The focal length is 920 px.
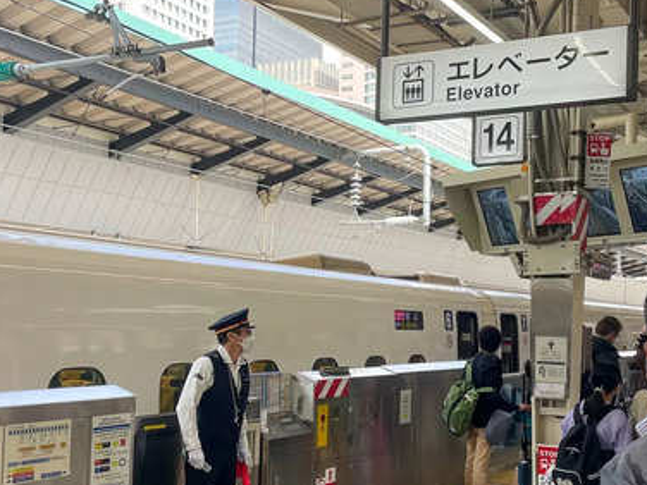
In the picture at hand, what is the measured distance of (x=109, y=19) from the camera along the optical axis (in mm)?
9222

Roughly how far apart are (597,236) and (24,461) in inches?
193

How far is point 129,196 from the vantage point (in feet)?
53.4

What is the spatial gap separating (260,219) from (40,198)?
569 centimetres

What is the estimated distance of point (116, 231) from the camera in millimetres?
15989

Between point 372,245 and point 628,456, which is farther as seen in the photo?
point 372,245

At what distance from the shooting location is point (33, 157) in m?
14.6

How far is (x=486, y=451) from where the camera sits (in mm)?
7813

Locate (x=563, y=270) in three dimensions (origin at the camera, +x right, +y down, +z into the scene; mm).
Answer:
(1660, 197, 6258)

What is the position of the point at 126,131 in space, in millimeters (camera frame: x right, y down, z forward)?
(-3353, -1878, 15950)

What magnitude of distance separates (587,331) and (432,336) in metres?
3.08

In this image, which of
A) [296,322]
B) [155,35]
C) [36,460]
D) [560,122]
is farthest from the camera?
[155,35]

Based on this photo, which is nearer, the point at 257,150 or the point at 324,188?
the point at 257,150

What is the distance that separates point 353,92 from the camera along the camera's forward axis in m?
49.7

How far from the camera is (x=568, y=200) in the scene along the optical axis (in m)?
6.05

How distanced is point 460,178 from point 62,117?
8.86 meters

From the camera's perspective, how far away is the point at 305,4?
332 inches

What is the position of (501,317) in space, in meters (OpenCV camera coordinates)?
(2.51, 1.05, 12.74)

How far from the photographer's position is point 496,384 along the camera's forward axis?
7.75 metres

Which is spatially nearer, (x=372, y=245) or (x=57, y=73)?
(x=57, y=73)

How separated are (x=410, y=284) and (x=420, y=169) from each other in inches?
393

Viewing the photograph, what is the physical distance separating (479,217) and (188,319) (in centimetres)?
275

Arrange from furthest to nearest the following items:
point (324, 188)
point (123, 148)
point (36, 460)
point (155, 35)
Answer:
point (324, 188)
point (123, 148)
point (155, 35)
point (36, 460)
